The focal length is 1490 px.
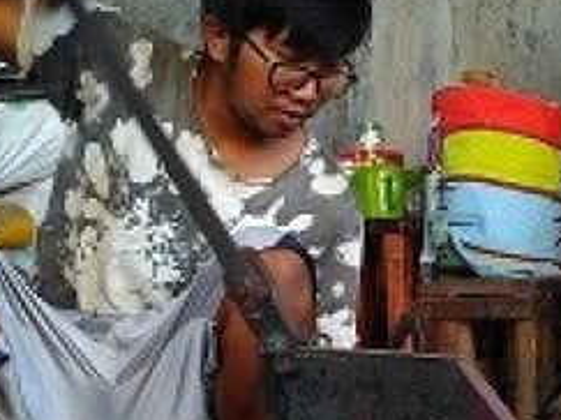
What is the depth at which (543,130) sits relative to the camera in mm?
3938

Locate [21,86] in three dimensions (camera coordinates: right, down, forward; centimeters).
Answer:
(-95, -46, 558)

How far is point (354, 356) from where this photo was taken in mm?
2019

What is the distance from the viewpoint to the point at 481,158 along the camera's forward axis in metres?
3.91

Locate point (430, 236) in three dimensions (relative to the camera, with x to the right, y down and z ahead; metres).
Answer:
(0.41, 0.07, 4.10)

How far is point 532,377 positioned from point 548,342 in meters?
0.15

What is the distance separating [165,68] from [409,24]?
2.13 m

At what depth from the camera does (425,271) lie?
4054 millimetres

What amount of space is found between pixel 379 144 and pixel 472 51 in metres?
0.43

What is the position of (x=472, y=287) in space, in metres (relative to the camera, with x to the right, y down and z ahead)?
(0.49, 0.20, 3.80)

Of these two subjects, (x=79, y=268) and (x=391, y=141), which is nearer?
(x=79, y=268)

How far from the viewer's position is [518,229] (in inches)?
153

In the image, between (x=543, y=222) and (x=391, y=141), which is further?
(x=391, y=141)

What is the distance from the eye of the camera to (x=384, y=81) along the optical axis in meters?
5.15

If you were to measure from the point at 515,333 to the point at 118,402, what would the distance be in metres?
1.24

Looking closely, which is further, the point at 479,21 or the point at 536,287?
the point at 479,21

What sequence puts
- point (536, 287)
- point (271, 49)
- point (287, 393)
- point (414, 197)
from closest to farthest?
point (287, 393), point (271, 49), point (536, 287), point (414, 197)

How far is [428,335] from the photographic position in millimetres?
3858

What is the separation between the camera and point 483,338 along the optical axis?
3928mm

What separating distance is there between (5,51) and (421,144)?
87.2 inches

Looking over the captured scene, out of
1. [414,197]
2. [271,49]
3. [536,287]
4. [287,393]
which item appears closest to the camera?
[287,393]

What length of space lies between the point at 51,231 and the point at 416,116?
7.10ft

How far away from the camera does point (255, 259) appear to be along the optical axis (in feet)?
8.36
